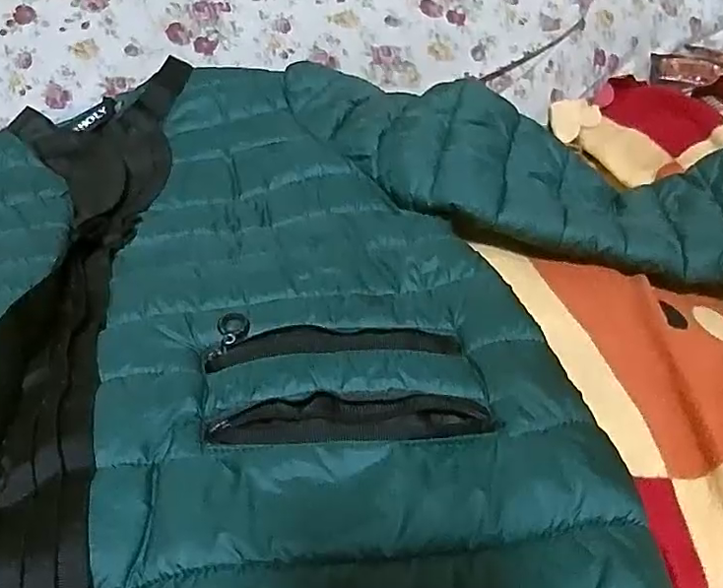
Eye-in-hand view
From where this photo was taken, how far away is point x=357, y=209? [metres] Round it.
0.38 metres.
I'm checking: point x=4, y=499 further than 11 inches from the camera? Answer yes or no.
No.
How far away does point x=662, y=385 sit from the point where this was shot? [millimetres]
287 millimetres.
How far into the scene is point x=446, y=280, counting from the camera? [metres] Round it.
0.30 metres.
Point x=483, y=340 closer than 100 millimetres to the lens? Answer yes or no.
No.
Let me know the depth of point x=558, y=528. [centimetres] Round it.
19 centimetres.
